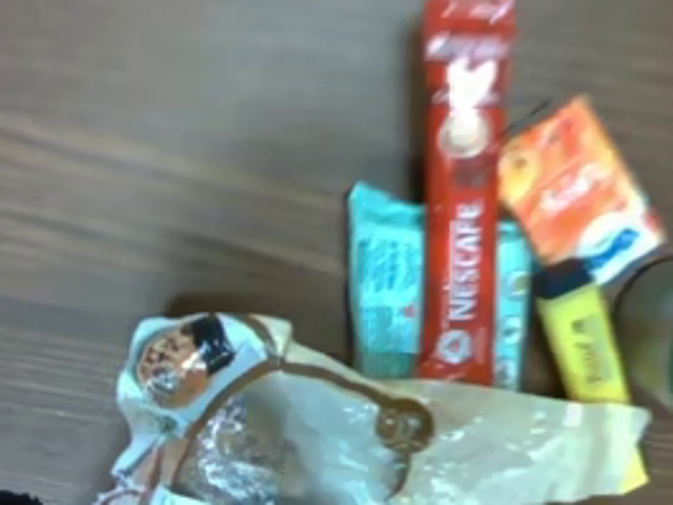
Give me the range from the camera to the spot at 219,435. 328 millimeters
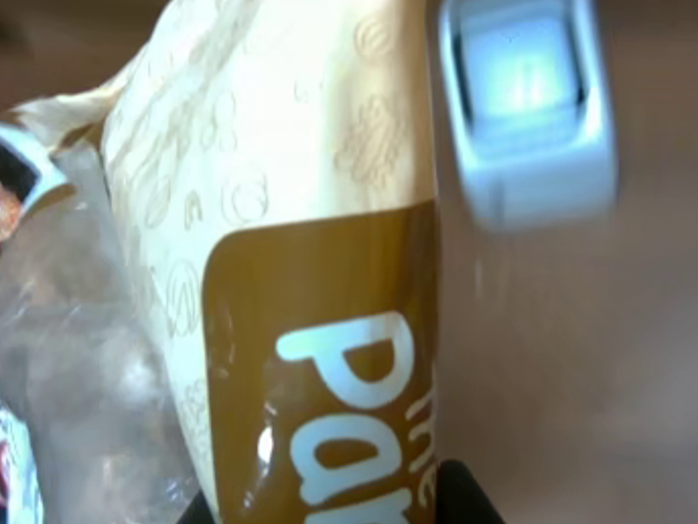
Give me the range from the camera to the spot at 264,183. 66 millimeters
